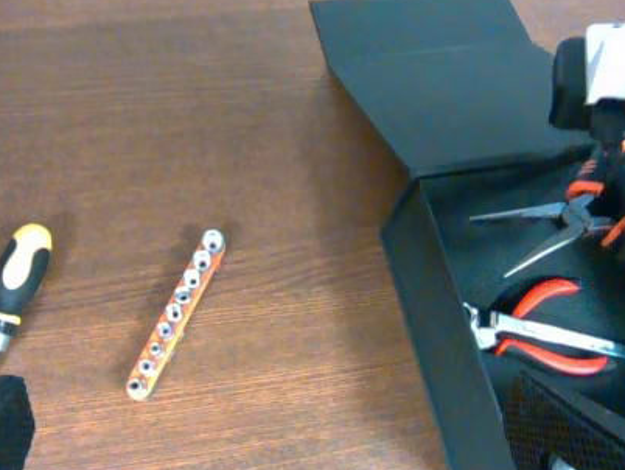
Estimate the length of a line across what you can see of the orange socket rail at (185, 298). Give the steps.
Actual size: about 11.9 cm
Edge pixels: (132, 399), (220, 234)
Size in pixels = sqrt((220 - 132)^2 + (399 - 234)^2) = 187 px
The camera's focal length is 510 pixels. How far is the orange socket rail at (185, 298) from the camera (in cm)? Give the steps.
Depth = focal length * actual size / size in pixels = 510 * 11.9 / 187 = 32.5 cm
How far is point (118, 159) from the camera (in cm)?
39.6
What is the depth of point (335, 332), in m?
0.35
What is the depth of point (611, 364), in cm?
34.7
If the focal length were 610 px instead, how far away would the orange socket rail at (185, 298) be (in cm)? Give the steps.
Depth = focal length * actual size / size in pixels = 610 * 11.9 / 187 = 38.8 cm
